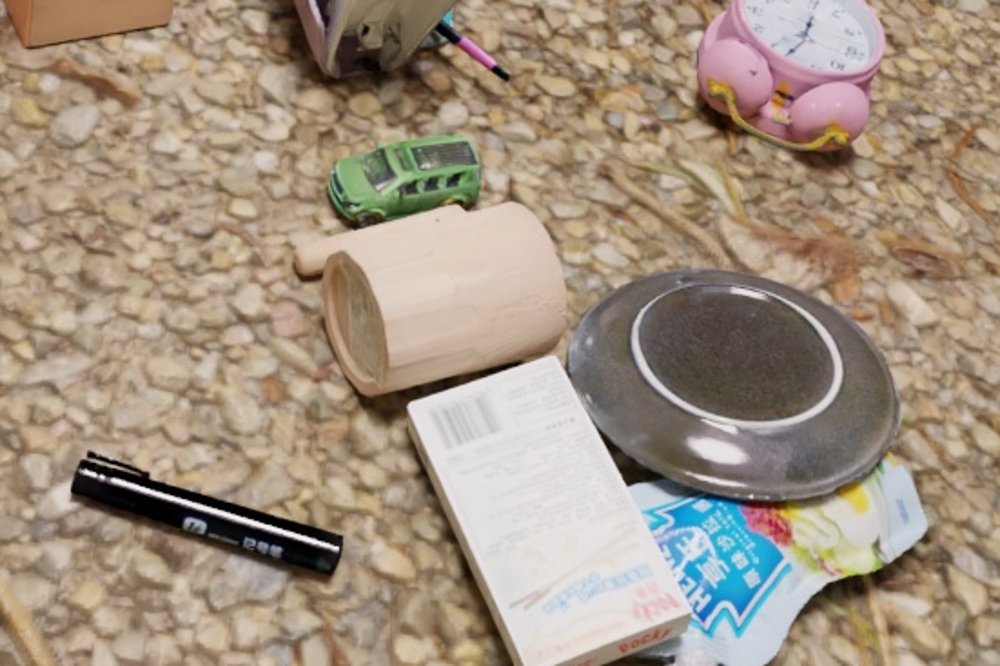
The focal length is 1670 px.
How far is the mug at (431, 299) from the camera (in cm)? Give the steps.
Endpoints: (324, 327), (562, 265)
True size ≈ 13.1 cm
Apparent size = sqrt((562 - 324)^2 + (327 - 265)^2) = 246 px
Depth = focal length * true size / apparent size = 1670 * 13.1 / 246 = 88.9 cm
